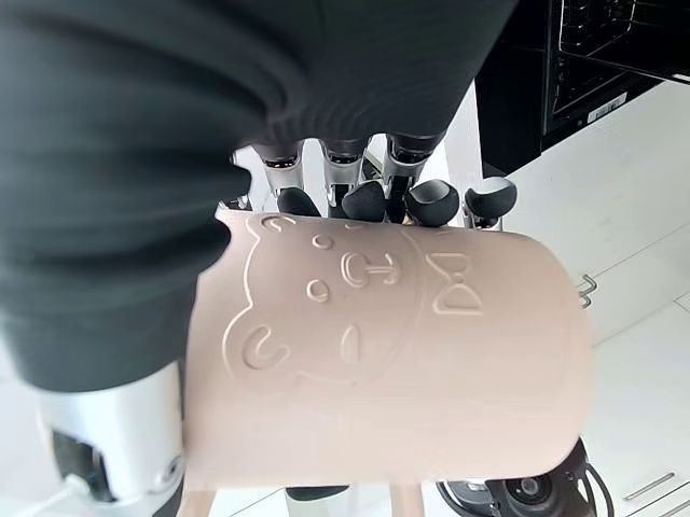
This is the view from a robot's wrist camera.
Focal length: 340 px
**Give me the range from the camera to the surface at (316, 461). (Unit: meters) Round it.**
About 0.09 meters

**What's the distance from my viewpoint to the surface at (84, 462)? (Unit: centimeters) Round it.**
About 6 centimeters

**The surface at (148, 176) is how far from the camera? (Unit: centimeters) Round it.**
About 5 centimeters

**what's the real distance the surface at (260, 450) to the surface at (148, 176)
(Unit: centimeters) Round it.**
About 7 centimeters

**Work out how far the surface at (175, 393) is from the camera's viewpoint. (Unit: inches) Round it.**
About 3 inches

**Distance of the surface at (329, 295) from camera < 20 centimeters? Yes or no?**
Yes

